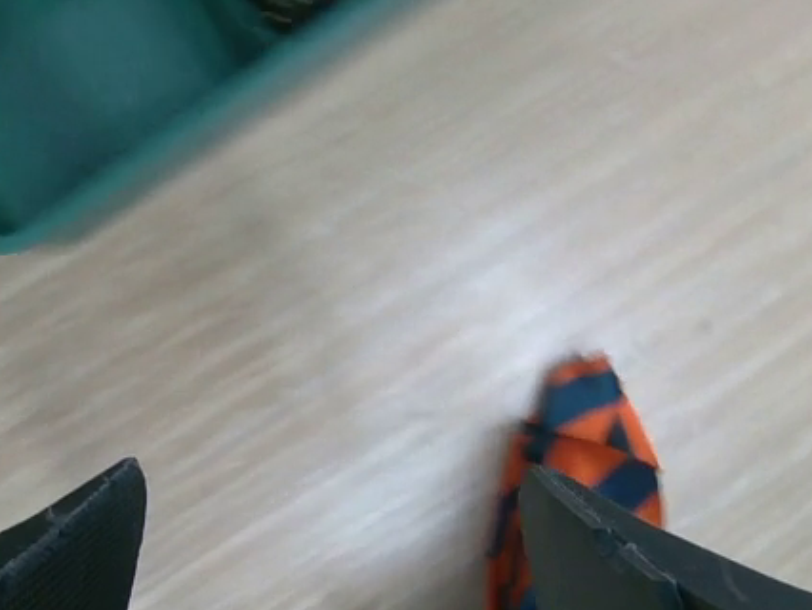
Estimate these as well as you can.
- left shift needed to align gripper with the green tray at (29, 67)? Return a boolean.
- true
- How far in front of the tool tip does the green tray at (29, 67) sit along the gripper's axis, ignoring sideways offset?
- approx. 20.4cm
